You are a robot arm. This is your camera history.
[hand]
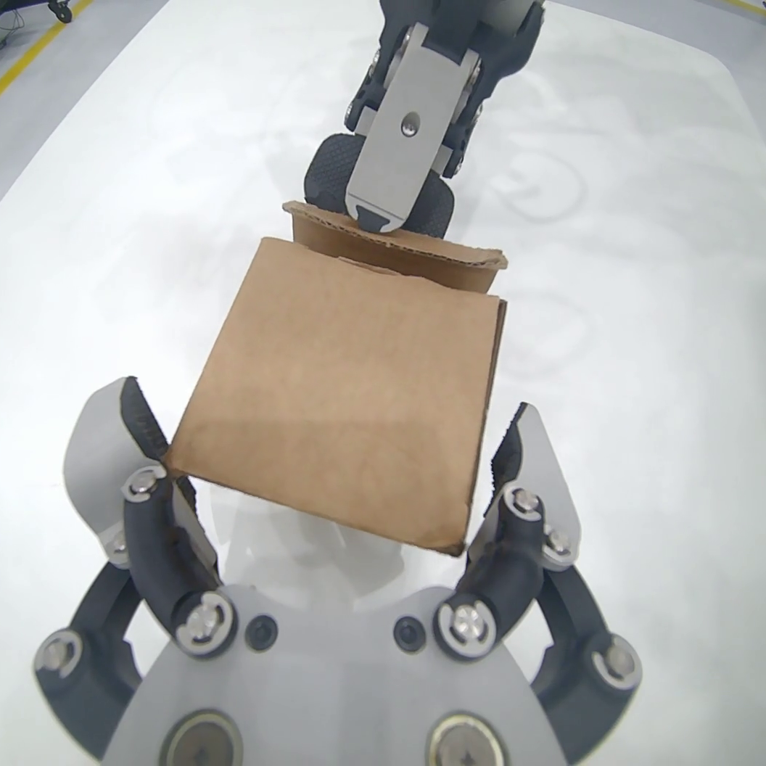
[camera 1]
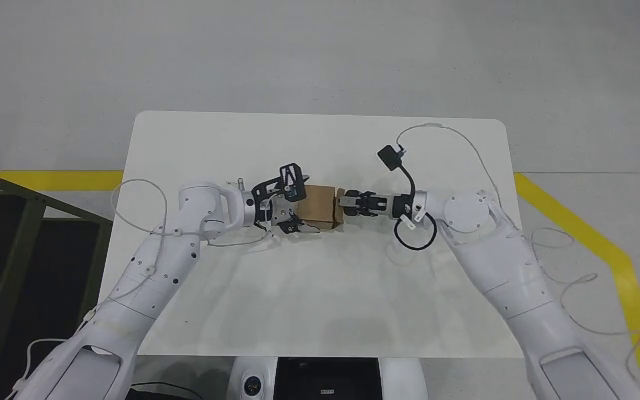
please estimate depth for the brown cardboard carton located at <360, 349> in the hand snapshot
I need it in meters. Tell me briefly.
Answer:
I'd say 0.103 metres.
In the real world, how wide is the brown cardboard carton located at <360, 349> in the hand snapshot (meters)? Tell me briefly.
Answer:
0.081 metres wide.
